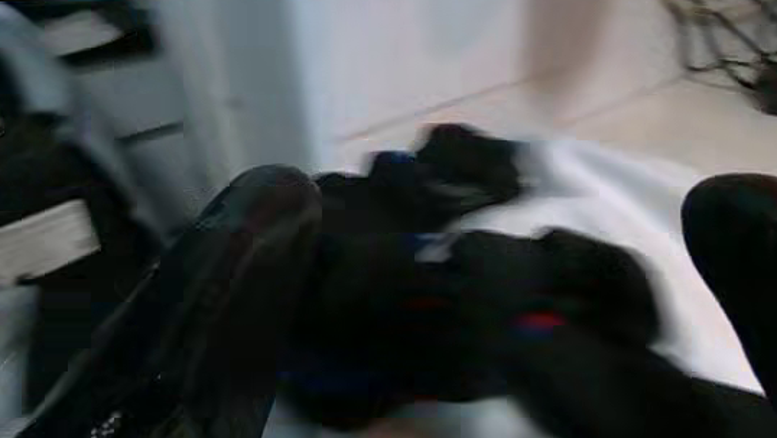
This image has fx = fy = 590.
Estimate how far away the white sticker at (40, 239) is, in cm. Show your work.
Physical span ≈ 4.8 cm
Edges: (31, 215), (52, 271)
Apparent span = sqrt((52 - 31)^2 + (271 - 215)^2) = 60 px
Depth = focal length * physical span / apparent span = 590 * 4.8 / 60 = 47.2 cm
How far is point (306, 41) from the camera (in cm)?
32.7
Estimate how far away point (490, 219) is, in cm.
20.9
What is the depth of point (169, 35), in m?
0.429
